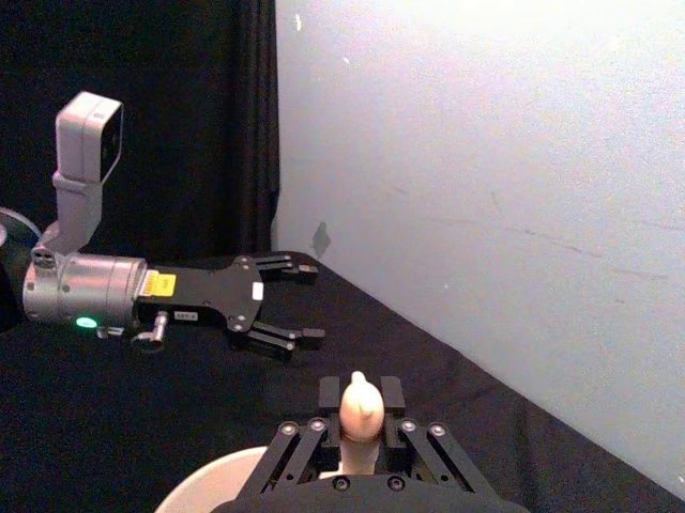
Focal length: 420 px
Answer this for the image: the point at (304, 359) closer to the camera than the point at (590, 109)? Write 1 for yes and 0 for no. 0
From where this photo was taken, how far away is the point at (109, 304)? ~31.5 centimeters
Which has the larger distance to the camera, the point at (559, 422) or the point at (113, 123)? The point at (559, 422)
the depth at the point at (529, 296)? ~45.5 centimeters
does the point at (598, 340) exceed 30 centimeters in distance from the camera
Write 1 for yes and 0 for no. 1
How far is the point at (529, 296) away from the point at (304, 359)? ~26.7 centimeters
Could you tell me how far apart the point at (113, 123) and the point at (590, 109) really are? ~38.8 centimeters
